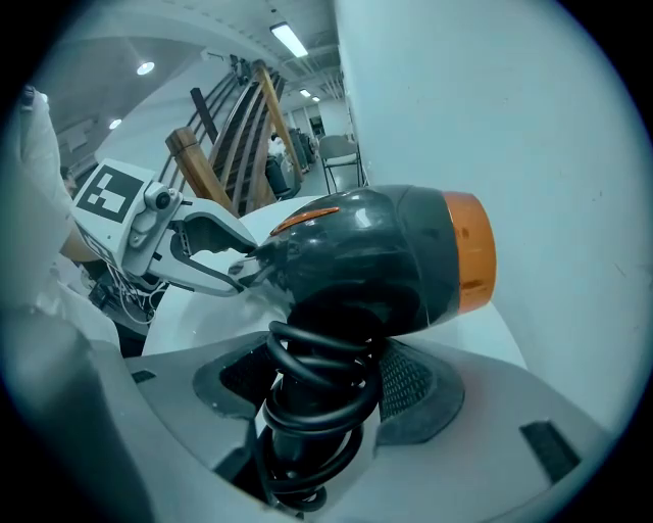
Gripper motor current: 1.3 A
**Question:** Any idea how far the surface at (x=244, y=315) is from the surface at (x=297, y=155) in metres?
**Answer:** Measured in 3D, the distance from the surface at (x=244, y=315) to the surface at (x=297, y=155) is 3.98 m.

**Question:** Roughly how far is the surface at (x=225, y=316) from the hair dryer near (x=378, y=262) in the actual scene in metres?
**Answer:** The segment joining the surface at (x=225, y=316) and the hair dryer near (x=378, y=262) has a length of 0.24 m.

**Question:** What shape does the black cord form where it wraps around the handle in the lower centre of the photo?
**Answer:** A coil of loops

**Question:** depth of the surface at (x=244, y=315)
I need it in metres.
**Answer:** Seen from the camera, the surface at (x=244, y=315) lies at a depth of 0.20 m.

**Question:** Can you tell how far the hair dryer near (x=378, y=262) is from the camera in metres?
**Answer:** Along the camera's viewing axis, the hair dryer near (x=378, y=262) is 0.06 m out.

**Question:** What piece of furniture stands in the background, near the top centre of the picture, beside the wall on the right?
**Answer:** It is a chair.

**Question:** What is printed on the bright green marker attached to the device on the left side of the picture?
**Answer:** The marker on that device is not green; it has a black-and-white pattern of squares.

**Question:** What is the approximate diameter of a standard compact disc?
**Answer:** About 12 centimetres

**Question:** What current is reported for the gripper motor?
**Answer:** 1.3 A

